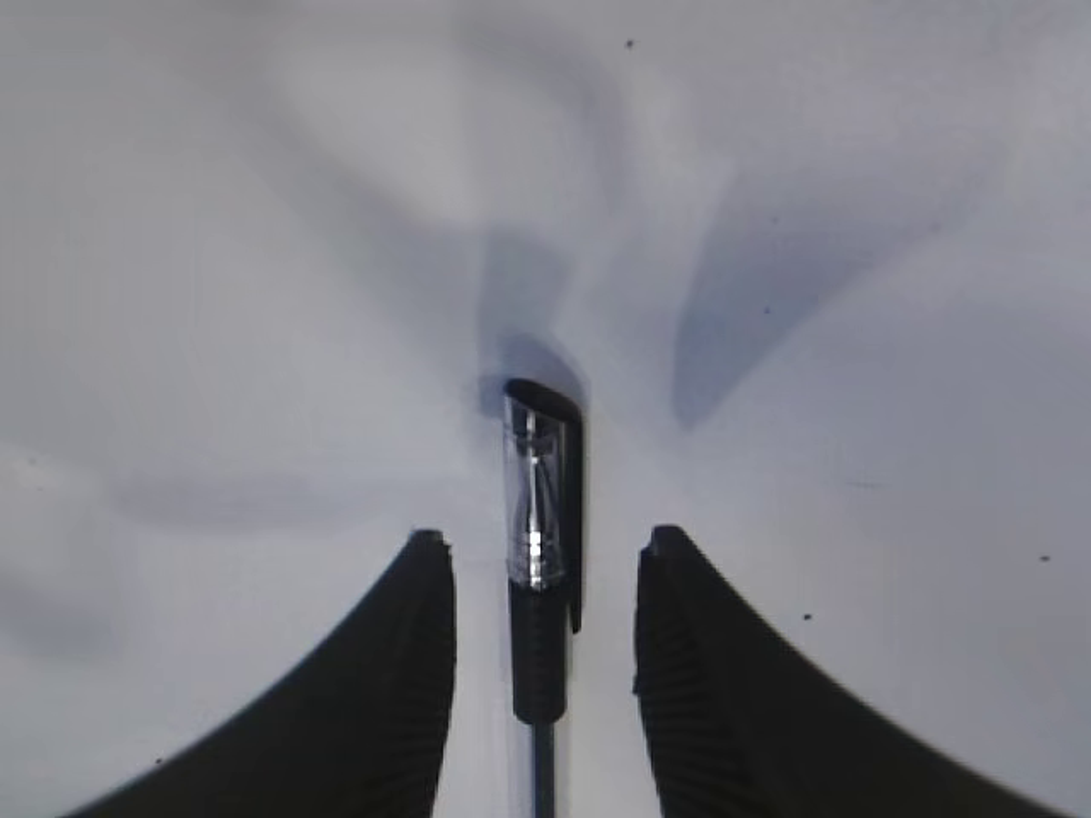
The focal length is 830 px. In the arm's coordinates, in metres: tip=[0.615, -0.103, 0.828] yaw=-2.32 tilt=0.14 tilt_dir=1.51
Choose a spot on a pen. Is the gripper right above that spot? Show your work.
Pen: pixel (544, 510)
Spot straight below the gripper: (551, 472)
Error right in the picture ≈ -0.001 m
Error up in the picture ≈ -0.008 m
Picture right, in the arm's axes = (cos(yaw), sin(yaw)) = (cos(-2.32), sin(-2.32)) = (-0.681, -0.732)
Picture up, in the arm's axes = (-sin(yaw), cos(yaw)) = (0.732, -0.681)
Move = error right × picture right + error up × picture up = -0.001 × (-0.681, -0.732) + (-0.008) × (0.732, -0.681) = (-0.005, 0.006) m
Goal = tip + move = (0.615, -0.103) + (-0.005, 0.006) = (0.610, -0.097) m
Length of the move = √((-0.005)² + 0.006²) = 0.008 m
Lined up (within 0.02 m)? 0.008 < 0.02, so yes
